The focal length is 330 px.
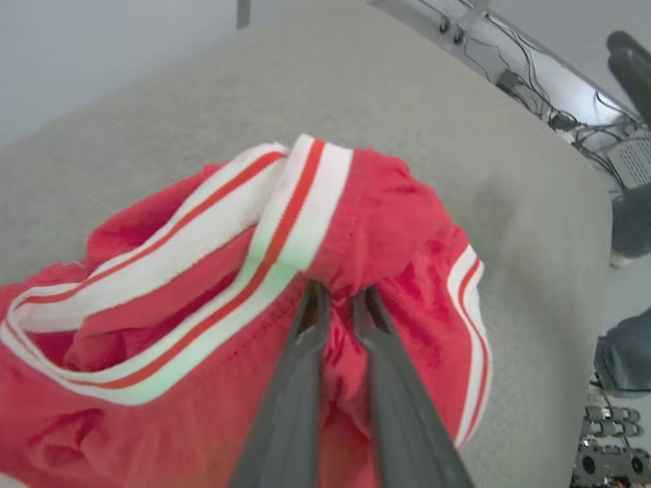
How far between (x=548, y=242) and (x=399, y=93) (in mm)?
218

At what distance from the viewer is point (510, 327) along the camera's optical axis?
255 millimetres

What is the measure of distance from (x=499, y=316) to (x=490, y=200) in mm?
114

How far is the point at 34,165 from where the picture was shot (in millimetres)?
235

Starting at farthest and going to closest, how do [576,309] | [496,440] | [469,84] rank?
[469,84] → [576,309] → [496,440]

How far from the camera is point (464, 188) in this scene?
307mm

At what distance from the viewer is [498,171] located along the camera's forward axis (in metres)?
0.33

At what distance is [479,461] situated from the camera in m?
0.21

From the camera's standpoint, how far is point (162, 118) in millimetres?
274

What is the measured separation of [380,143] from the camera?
307 millimetres

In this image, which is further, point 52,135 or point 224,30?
point 224,30

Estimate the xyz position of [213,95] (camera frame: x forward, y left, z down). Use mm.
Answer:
(298, 100, -134)

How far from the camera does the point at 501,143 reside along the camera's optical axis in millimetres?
359

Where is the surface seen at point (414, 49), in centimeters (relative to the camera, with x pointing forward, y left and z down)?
(42.2, -11.6, -25.7)

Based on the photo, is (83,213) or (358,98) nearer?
(83,213)

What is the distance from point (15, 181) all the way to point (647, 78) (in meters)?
0.42

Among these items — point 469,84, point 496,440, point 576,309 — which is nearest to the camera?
point 496,440

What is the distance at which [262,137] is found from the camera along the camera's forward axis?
11.06 inches

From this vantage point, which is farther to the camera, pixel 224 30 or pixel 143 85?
pixel 224 30

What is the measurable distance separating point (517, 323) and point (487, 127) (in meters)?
0.23

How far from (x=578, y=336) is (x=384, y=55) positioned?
365 mm

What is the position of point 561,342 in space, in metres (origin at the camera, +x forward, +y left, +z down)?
(0.269, -0.198, 0.083)

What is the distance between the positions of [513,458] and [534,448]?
2.3 centimetres
